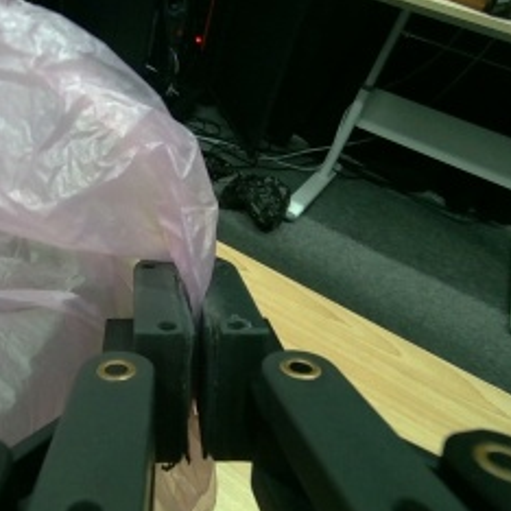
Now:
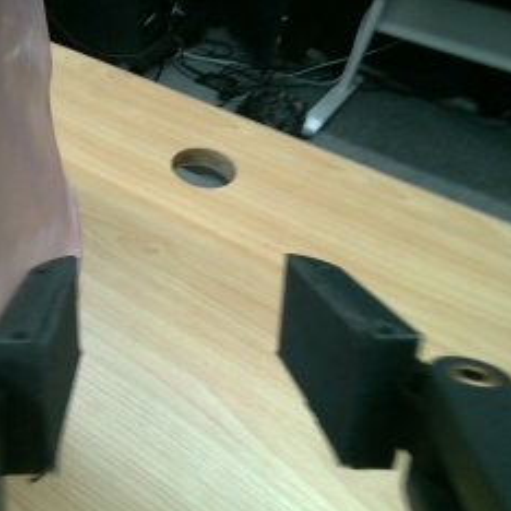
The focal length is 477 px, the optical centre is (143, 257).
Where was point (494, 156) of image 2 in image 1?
[461, 250]
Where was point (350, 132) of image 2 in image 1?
[329, 217]
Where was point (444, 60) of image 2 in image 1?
[416, 156]
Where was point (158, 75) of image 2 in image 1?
hidden
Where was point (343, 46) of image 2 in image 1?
[325, 136]
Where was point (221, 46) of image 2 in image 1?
[211, 125]
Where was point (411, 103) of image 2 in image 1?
[386, 193]
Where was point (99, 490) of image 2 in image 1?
out of view
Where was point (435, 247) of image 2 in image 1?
[430, 411]
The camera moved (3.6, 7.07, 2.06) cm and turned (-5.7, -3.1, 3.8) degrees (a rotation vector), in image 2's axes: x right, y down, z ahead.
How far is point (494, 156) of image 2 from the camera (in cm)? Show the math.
Match in image 1: (461, 250)
Lens distortion: small
With the camera's turn undone = (461, 250) rotated by (5.7, 3.1, -3.8) degrees = (500, 178)
Parallax in y = 178 - 156 = 22 px
Pixels from centre = 178 - 257 = -79 px
Depth = (focal length * move down - pixels from centre * move ahead) / parallax = (477 * 7.07 - (-79) * 2.06) / 22 = (3372.39 - (-162.74)) / 22 = 3535.13 / 22 = 160.7 cm
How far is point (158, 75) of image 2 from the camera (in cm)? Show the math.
Match in image 1: hidden, so can't triangulate
Depth: about 174.1 cm
